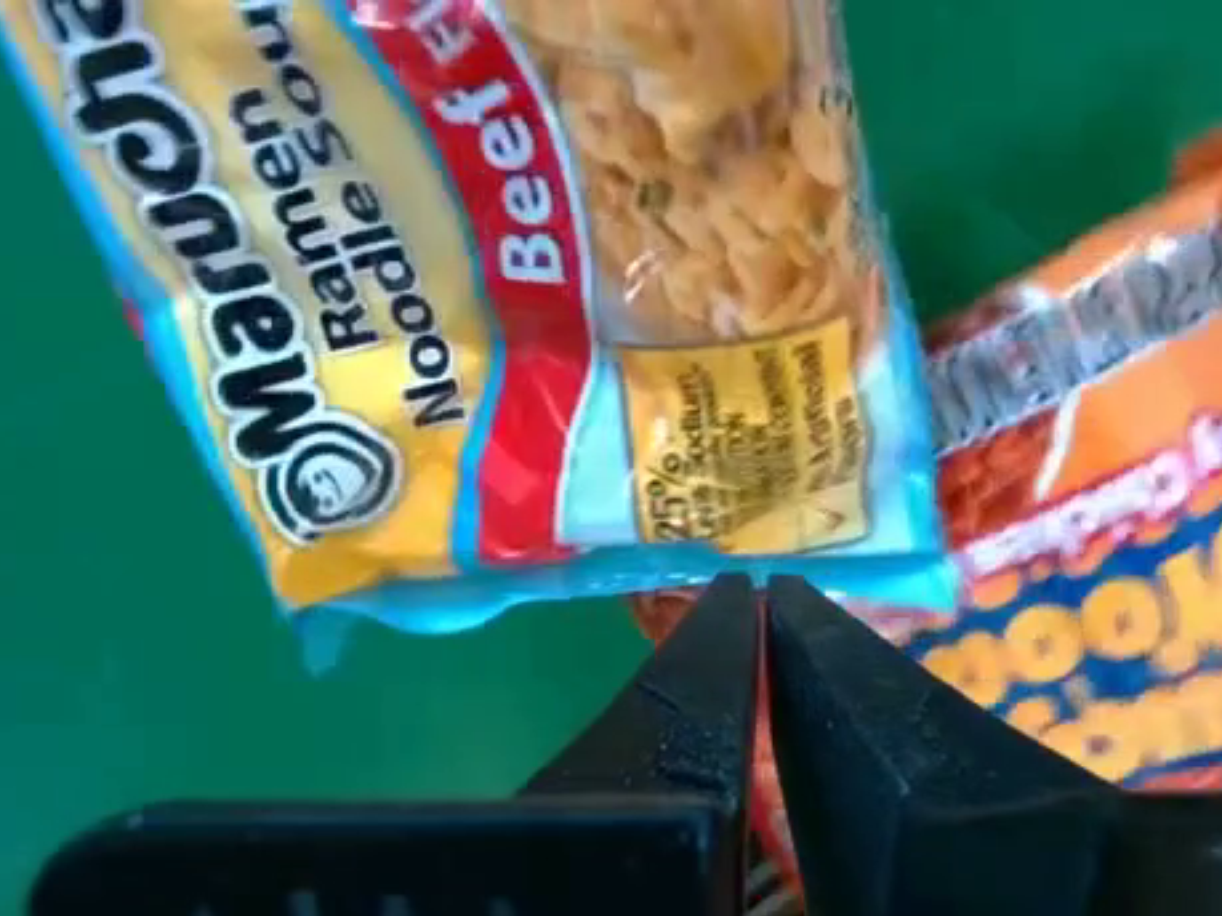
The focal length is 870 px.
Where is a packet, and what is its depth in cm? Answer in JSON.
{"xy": [480, 222], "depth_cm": 11.3}
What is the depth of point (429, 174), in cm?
11.2
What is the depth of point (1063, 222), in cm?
15.3
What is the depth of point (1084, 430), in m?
0.135
